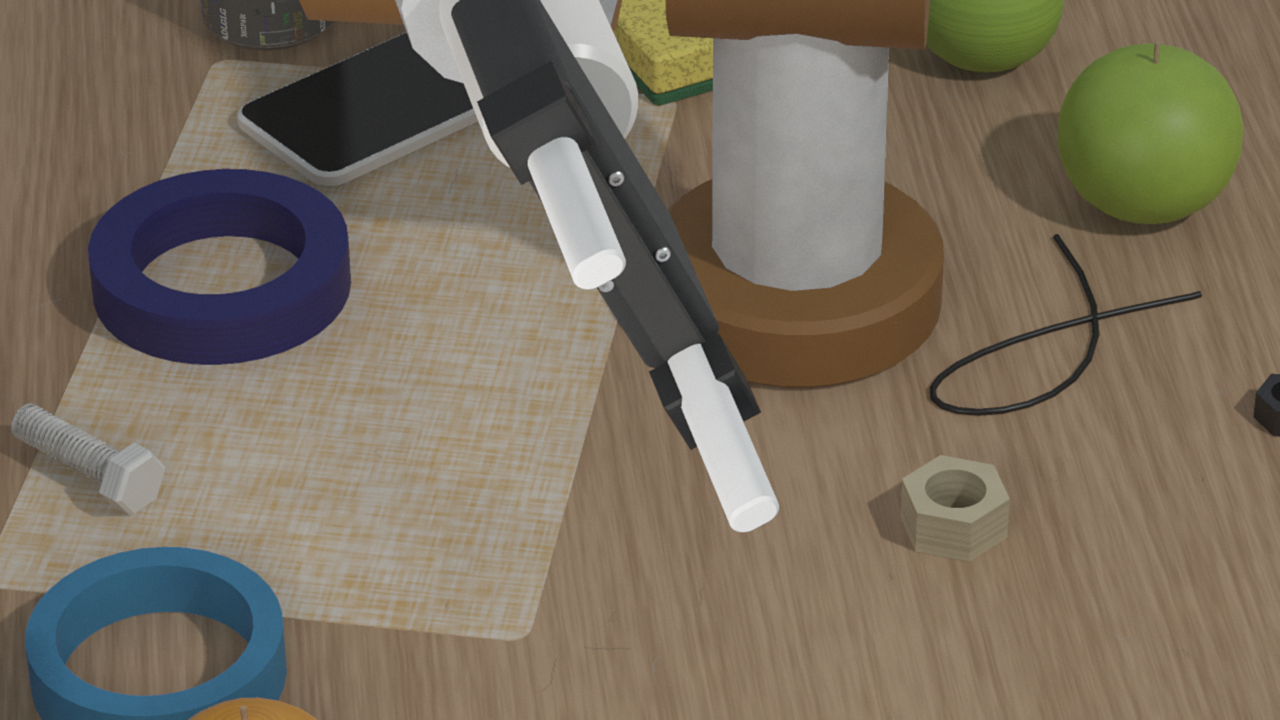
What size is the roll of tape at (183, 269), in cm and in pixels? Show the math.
Actual span ≈ 11.1 cm
Edge pixels: (91, 277), (349, 256)
Span in pixels = √((349 − 91)² + (277 − 256)²) = 259 px
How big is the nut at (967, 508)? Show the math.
Actual span ≈ 4.3 cm
Edge pixels: (901, 505), (1008, 511)
Span in pixels = √((1008 − 901)² + (511 − 505)²) = 107 px
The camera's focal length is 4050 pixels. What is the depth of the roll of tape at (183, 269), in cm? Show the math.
Distance = focal length × actual span / span in pixels = 4050 × 11.1 / 259 = 173.6 cm
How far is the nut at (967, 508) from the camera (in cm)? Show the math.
Distance = focal length × actual span / span in pixels = 4050 × 4.3 / 107 = 162.8 cm
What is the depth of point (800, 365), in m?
1.700
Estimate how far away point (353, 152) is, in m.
1.840
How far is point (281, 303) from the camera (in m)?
1.722
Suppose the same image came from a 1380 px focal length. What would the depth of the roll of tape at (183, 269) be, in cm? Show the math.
Distance = focal length × actual span / span in pixels = 1380 × 11.1 / 259 = 59.1 cm
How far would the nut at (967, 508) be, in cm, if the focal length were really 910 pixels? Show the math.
Distance = focal length × actual span / span in pixels = 910 × 4.3 / 107 = 36.6 cm
